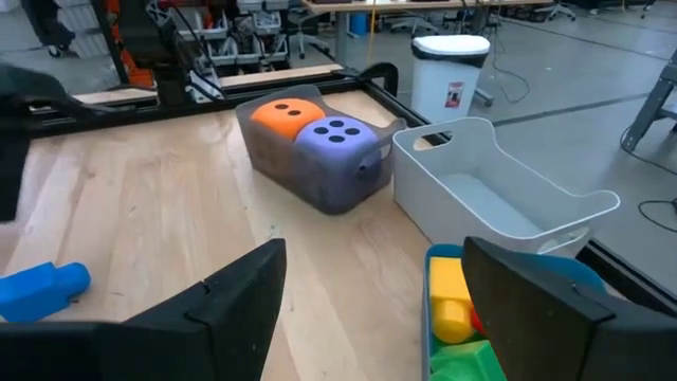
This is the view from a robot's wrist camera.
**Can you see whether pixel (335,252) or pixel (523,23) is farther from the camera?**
pixel (523,23)

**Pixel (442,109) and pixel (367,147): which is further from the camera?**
pixel (442,109)

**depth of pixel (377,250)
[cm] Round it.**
36 centimetres

